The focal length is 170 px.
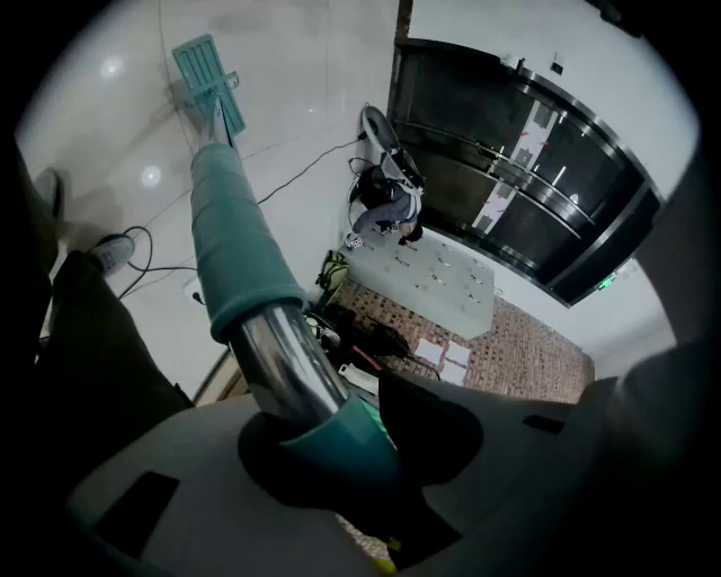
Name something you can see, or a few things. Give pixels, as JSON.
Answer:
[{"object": "chrome pole", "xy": [286, 362]}]

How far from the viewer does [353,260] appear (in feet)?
5.268

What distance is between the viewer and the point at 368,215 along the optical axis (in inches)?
51.36
